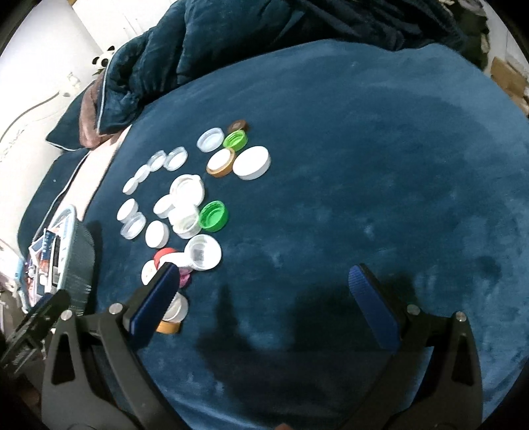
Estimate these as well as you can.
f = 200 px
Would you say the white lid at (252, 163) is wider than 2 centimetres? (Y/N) Y
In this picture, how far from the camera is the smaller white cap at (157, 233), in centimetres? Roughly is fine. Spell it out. twenty-one centimetres
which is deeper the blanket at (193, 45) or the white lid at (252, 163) the blanket
